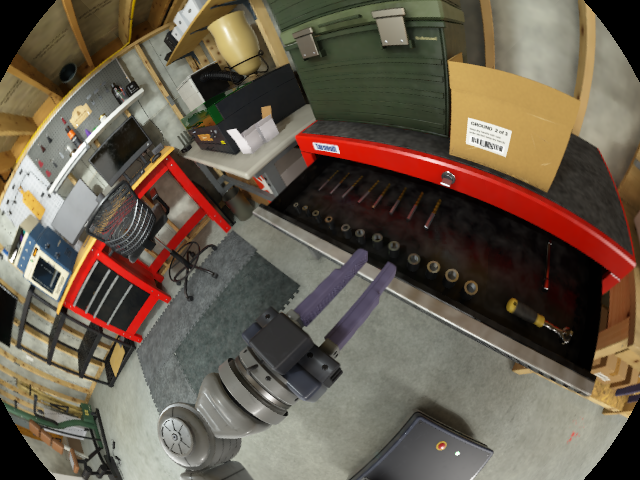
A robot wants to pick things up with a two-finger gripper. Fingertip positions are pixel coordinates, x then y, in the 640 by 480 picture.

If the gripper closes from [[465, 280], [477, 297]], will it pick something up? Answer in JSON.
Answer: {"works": true}

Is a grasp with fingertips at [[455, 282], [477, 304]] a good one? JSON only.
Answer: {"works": false, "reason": "blocked"}

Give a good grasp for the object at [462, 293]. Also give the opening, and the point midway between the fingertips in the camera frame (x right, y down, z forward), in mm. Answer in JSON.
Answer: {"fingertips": [[458, 285], [475, 300]], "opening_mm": 50, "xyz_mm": [294, 105, 350]}

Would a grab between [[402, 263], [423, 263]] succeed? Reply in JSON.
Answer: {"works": true}

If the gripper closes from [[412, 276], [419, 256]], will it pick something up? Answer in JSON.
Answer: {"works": true}

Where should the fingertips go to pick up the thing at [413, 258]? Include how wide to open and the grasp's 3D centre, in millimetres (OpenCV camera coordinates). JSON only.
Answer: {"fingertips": [[402, 263], [423, 266]], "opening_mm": 46, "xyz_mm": [198, 53, 426]}

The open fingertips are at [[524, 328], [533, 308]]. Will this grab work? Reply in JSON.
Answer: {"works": true}

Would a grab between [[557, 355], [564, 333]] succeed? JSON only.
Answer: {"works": false, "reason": "off_balance"}

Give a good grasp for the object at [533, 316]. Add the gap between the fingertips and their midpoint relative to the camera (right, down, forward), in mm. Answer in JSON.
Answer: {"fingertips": [[537, 307], [538, 338]], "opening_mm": 67, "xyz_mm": [443, 168, 249]}

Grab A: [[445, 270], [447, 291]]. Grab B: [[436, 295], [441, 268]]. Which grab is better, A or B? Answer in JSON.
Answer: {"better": "A", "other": "slips"}

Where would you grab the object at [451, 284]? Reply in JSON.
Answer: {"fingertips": [[446, 296], [451, 266]]}

